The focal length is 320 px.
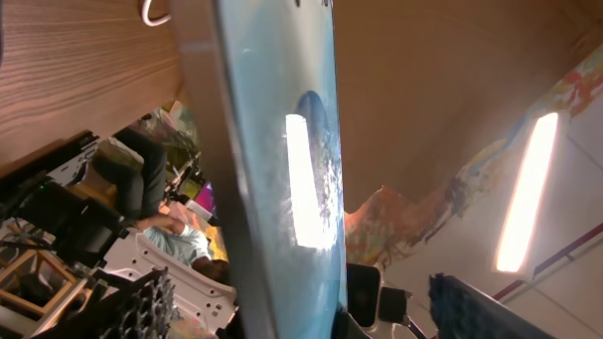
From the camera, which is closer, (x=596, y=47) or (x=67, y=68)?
(x=67, y=68)

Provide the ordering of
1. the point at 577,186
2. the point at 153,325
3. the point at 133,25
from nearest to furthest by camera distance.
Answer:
the point at 153,325 < the point at 133,25 < the point at 577,186

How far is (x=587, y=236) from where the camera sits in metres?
1.66

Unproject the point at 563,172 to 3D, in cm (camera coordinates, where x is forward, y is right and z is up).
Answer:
(160.3, 134.3, -1.5)

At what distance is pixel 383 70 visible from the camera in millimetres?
822

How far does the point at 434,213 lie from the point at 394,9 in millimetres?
1914

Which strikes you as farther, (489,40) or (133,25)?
(489,40)

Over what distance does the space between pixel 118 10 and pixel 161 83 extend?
337mm

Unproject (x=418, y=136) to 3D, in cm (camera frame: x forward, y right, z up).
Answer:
(87.8, 32.2, 9.0)

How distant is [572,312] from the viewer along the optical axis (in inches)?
70.11

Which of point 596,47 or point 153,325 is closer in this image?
point 153,325

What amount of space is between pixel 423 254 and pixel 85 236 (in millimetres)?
2497

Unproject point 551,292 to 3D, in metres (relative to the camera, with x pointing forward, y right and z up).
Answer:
(1.781, 1.432, -0.704)

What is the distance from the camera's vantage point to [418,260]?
2552mm

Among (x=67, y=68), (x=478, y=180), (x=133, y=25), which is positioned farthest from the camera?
(x=478, y=180)

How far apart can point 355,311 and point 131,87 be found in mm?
578

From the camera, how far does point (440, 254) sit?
2.44 meters

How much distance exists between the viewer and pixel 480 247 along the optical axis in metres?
2.24

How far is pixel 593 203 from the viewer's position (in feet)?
5.35

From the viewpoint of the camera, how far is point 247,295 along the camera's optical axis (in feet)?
0.20

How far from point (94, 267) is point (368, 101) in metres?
0.70

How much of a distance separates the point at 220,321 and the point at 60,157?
348 millimetres

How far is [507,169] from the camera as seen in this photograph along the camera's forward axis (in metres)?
1.97
